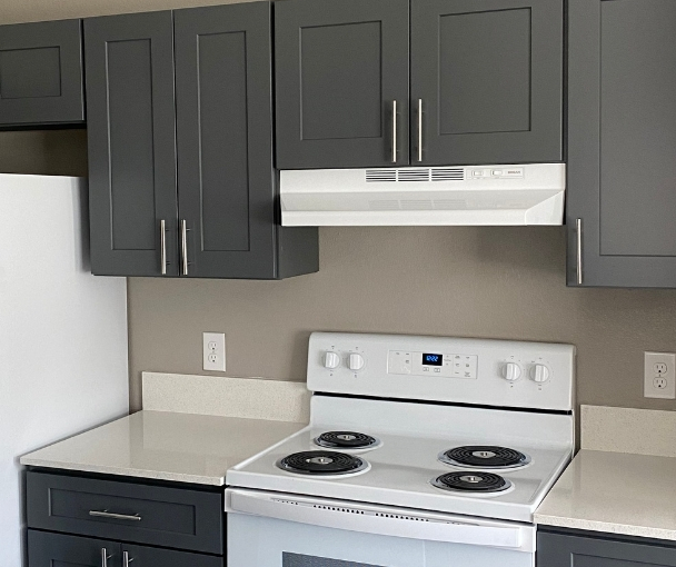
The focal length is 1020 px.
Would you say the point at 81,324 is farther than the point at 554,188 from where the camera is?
Yes

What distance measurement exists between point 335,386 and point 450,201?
750mm

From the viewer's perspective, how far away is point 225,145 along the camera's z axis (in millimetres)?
2807

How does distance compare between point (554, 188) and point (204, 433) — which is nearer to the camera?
point (554, 188)

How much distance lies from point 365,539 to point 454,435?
0.58 metres

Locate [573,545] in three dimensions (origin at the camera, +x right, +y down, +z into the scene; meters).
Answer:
(0.51, 0.56, 2.26)

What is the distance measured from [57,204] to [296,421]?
3.20 feet

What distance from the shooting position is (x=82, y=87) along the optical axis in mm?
2953

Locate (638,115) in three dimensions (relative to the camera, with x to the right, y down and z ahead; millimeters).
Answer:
(699, -393, 2427)

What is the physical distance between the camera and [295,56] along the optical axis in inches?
106

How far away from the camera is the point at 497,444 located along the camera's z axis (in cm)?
287

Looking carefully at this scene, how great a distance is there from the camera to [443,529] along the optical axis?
2.32 m

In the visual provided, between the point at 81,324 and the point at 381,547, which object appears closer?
the point at 381,547

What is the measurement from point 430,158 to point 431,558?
0.97m

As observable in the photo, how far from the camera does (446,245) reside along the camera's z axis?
2.96 metres

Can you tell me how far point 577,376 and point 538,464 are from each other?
31cm

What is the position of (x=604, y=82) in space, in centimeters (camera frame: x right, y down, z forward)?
(63, -47, 244)

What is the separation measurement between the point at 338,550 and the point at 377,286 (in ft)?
2.86

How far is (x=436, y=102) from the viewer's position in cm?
257

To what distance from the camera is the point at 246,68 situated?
2.76 metres

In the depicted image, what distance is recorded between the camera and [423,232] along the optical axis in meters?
2.98
